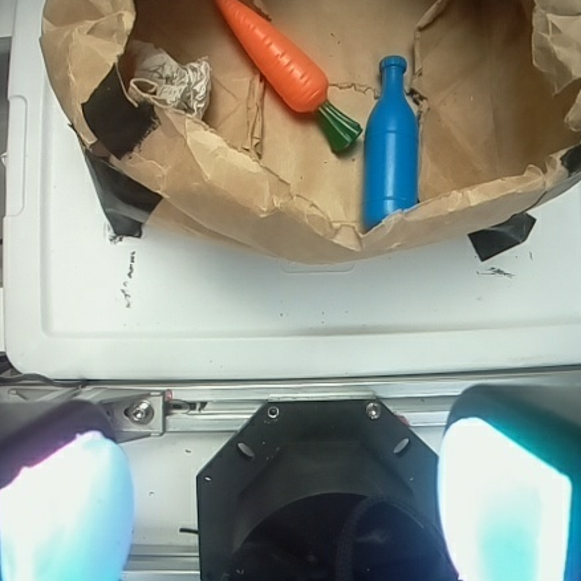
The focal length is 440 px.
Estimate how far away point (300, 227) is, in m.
0.154
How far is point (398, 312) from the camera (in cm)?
27.6
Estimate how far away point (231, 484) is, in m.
0.259
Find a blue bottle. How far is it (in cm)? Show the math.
Location: (390, 181)
Opposite edges: (365, 142), (417, 142)
Size in the image = 417 − 365 = 52 px
Actual size ≈ 3.1 cm
Depth = focal length × actual size ÷ size in the image = 440 × 3.1 ÷ 52 = 26.2 cm
